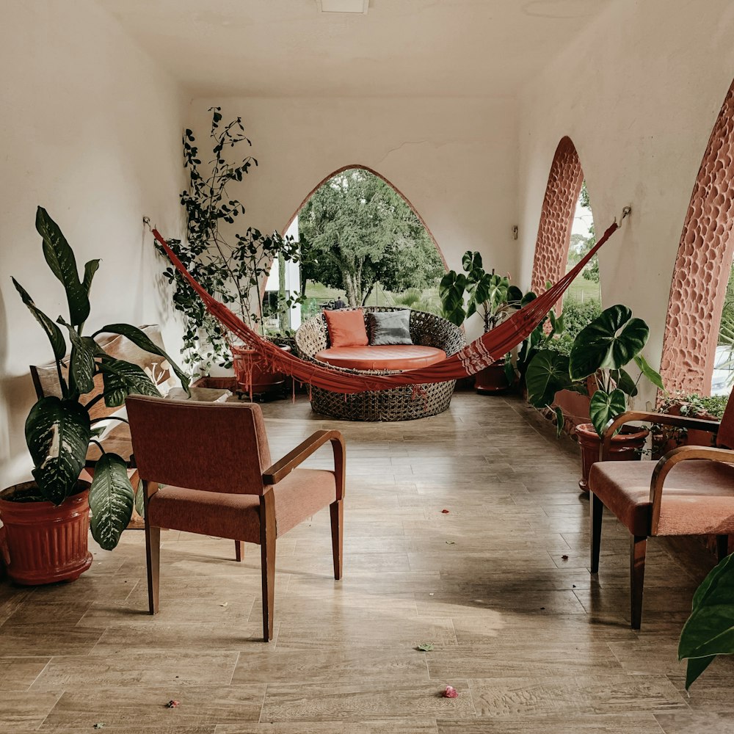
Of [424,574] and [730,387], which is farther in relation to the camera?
[730,387]

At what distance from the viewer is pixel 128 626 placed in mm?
2162

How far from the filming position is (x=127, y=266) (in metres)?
4.07

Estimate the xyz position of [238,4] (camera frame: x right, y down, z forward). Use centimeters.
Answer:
(-64, -180, 354)

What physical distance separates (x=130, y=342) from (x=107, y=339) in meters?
0.12

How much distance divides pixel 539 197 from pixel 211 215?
245cm

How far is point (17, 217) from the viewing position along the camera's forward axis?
9.01ft

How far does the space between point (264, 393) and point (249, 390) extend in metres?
0.24

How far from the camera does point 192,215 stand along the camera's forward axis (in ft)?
17.9

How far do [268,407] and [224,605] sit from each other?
3.05 m

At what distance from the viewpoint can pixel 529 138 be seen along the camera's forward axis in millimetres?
5410

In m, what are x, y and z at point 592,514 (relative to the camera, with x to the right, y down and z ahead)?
(0.79, 0.52, 2.48)

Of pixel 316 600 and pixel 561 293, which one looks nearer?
pixel 316 600

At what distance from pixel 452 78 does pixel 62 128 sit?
2.89m

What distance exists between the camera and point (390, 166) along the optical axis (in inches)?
229

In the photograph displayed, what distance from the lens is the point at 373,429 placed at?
4574 mm

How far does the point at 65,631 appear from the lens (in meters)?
2.13

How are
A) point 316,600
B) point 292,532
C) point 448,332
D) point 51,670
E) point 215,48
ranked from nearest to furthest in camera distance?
point 51,670 < point 316,600 < point 292,532 < point 215,48 < point 448,332

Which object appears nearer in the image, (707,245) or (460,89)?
(707,245)

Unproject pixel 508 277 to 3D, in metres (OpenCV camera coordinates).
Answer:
(1.16, -0.74, 5.85)

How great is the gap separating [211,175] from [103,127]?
6.60 feet

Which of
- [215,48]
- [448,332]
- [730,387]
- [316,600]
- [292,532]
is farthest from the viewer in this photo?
[448,332]

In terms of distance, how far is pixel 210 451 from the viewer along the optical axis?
2018mm
